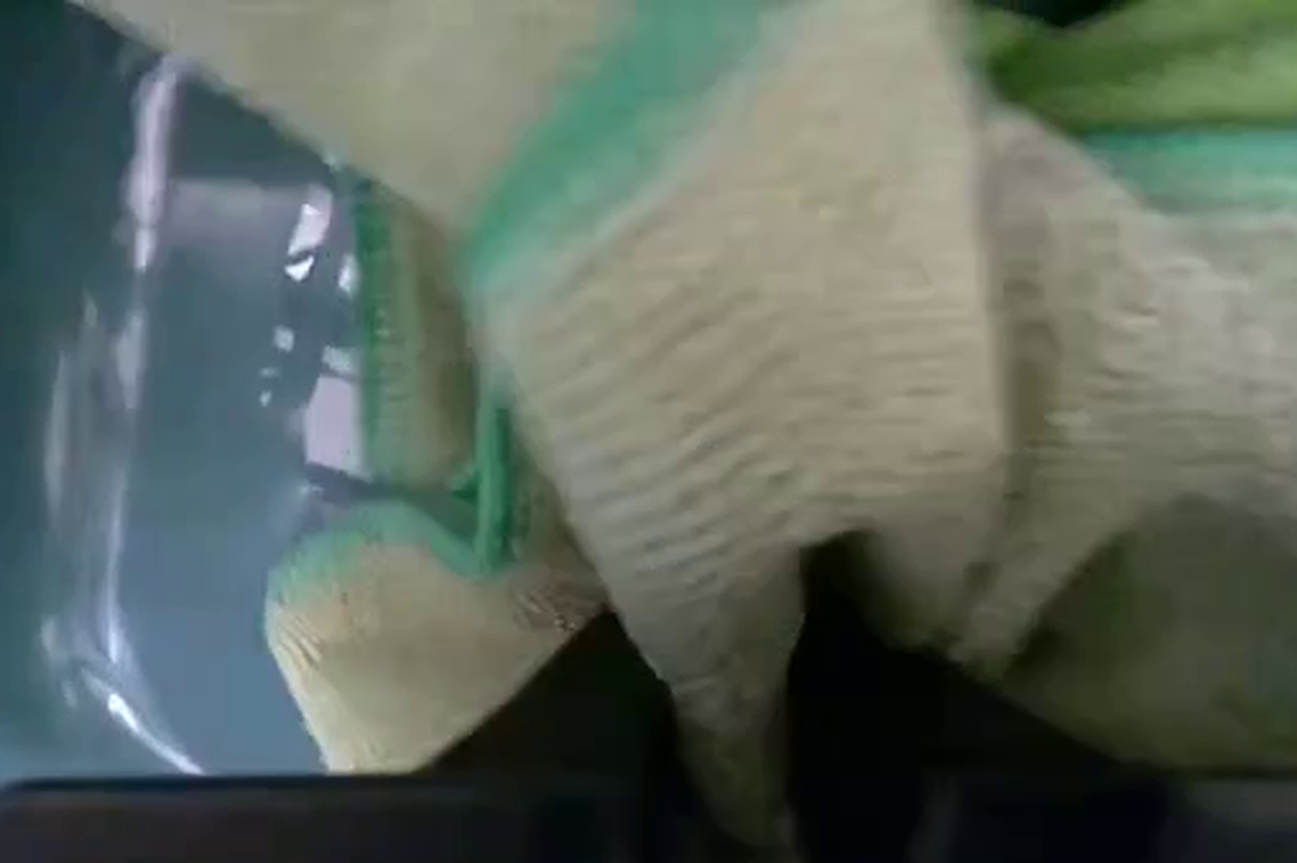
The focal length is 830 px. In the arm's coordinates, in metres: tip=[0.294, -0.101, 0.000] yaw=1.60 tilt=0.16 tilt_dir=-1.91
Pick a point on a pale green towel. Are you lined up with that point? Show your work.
Pale green towel: pixel (841, 381)
Where the gripper would land: (731, 598)
Error right in the image ≈ 0.010 m
Error up in the image ≈ 0.035 m
Image right, in the arm's axes = (cos(yaw), sin(yaw)) = (cos(1.60), sin(1.60)) = (-0.029, 1.000)
Image up, in the arm's axes = (-sin(yaw), cos(yaw)) = (-1.000, -0.029)
Move = error right × image right + error up × image up = 0.010 × (-0.029, 1.000) + 0.035 × (-1.000, -0.029) = (-0.035, 0.009) m
Target = tip + move = (0.294, -0.101) + (-0.035, 0.009) = (0.259, -0.092) m
Length of the move = √((-0.035)² + 0.009²) = 0.036 m
Lined up (within 0.02 m)? 0.036 ≥ 0.02, so no
